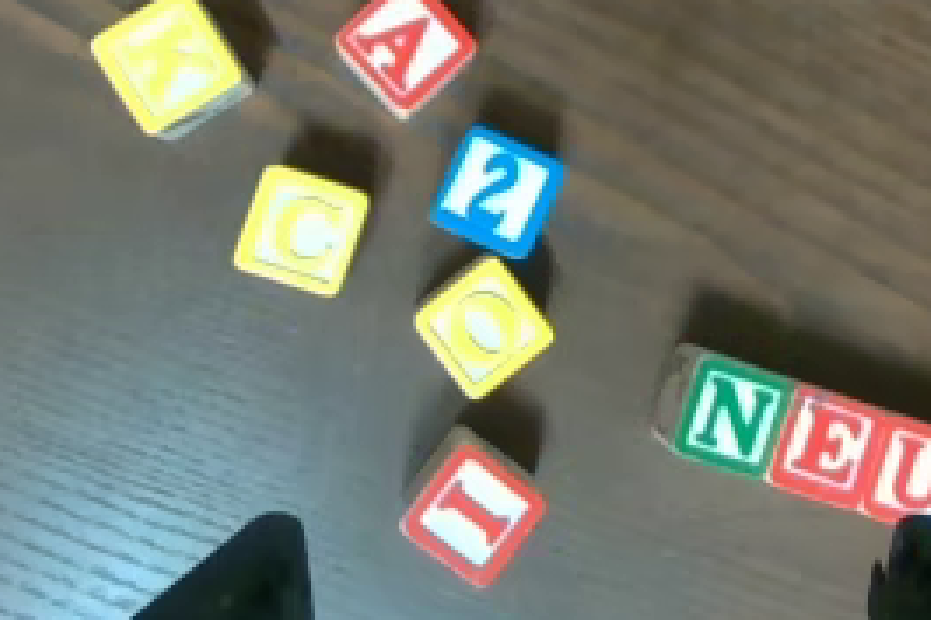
Input: Let's figure out how wide the yellow cube near [481, 324] is. [cm] Round it.
Output: Around 3 centimeters across.
Input: Checking: how far is the yellow cube near [481, 324] from my camera right now? [cm] Round it.
Output: It's roughly 32 centimeters from the lens.
